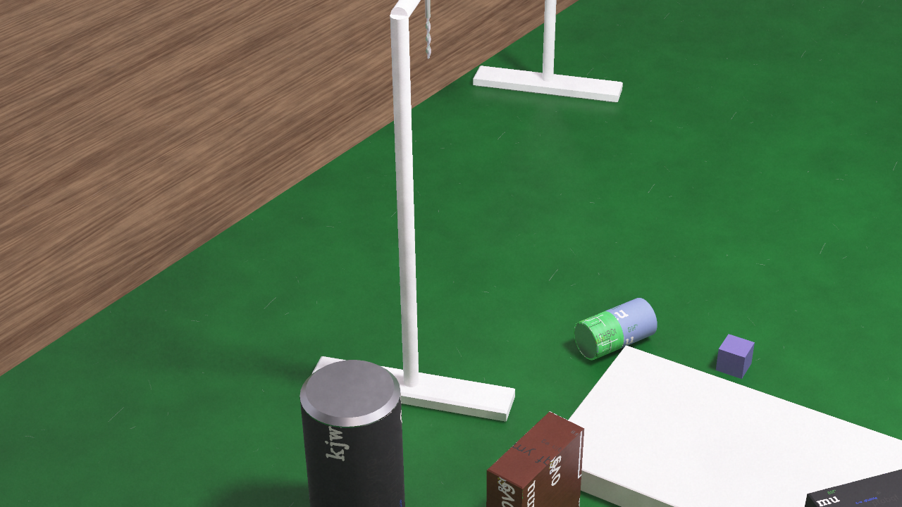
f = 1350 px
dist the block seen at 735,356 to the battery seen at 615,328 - 9.7 centimetres.
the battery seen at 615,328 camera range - 108.6 centimetres.
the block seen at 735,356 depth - 106.9 centimetres.
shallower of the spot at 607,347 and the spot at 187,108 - The spot at 607,347.
